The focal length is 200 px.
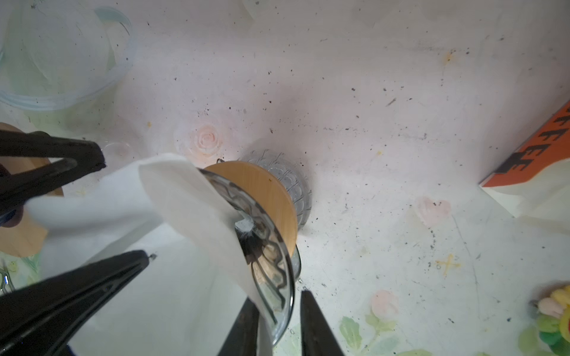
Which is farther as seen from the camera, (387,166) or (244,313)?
(387,166)

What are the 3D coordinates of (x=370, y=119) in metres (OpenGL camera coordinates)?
(0.102, 0.071, -0.222)

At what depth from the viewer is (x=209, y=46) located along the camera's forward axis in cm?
23.8

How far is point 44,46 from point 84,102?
0.285 feet

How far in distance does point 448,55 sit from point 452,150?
0.088 metres

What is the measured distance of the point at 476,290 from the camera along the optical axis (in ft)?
0.784

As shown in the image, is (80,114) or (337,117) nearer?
(337,117)

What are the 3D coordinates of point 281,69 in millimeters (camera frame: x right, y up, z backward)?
(3, 127, -229)

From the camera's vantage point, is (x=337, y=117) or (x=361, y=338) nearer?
(x=337, y=117)

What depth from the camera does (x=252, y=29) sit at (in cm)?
22.5

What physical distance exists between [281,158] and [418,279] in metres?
0.223

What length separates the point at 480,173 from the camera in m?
0.213

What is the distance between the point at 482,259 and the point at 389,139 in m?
0.171

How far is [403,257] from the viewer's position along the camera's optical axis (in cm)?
24.7

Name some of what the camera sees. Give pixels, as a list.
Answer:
- glass carafe (296, 184)
- coffee filter (191, 216)

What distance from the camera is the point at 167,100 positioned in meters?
0.263

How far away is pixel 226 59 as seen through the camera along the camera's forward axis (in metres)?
0.238

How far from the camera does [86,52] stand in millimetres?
271
